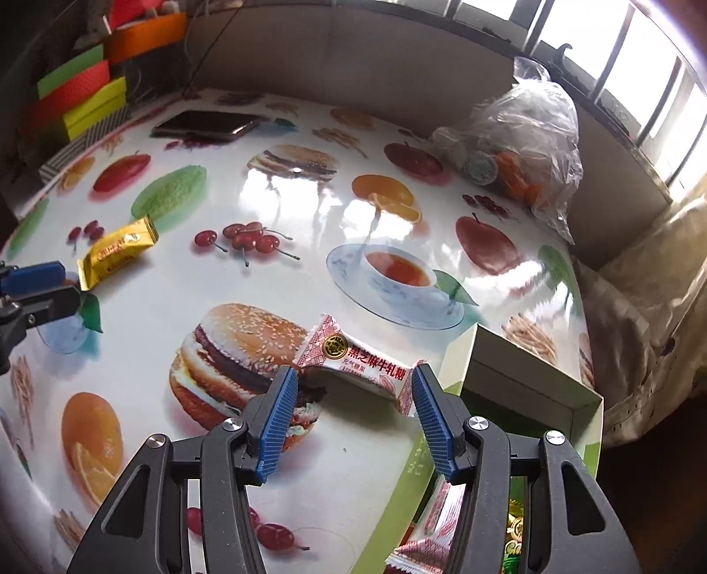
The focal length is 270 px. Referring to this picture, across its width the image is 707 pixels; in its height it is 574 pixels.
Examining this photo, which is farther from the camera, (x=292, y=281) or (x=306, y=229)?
(x=306, y=229)

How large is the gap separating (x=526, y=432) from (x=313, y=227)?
229mm

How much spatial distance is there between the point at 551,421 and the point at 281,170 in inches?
13.20

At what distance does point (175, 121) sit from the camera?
276 mm

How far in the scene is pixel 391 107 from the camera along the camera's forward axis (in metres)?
0.375

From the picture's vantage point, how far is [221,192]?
0.709 ft

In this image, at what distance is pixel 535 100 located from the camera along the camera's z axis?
0.655 ft

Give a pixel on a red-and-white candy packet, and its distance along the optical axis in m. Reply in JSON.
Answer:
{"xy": [358, 364], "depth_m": 0.143}

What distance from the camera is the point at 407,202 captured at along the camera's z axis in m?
0.257

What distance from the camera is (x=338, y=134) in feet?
1.030

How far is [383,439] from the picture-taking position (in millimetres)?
140

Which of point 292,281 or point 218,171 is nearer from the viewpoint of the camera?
point 292,281

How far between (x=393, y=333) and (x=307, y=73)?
1.579ft

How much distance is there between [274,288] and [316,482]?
0.123 meters

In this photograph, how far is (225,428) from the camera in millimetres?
73

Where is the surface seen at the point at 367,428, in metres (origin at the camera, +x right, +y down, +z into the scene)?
(0.009, 0.072, 0.142)

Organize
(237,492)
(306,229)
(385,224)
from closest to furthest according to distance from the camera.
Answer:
1. (237,492)
2. (306,229)
3. (385,224)

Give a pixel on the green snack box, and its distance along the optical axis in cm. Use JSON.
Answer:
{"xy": [508, 384], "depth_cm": 16.1}

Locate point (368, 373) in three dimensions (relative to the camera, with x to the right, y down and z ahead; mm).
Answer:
(9, 39, 142)
